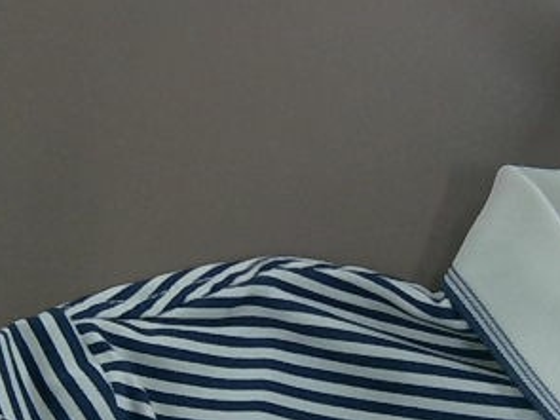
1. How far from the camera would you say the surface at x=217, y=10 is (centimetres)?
It's about 30.9 cm away.
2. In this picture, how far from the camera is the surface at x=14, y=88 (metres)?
0.290 m from the camera.
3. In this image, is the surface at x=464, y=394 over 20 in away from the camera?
no
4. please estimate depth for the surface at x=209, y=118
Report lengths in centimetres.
Close to 28.5 cm.
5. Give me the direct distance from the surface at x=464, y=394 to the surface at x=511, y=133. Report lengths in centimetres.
I'd say 9.2 cm.
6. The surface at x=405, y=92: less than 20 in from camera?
yes
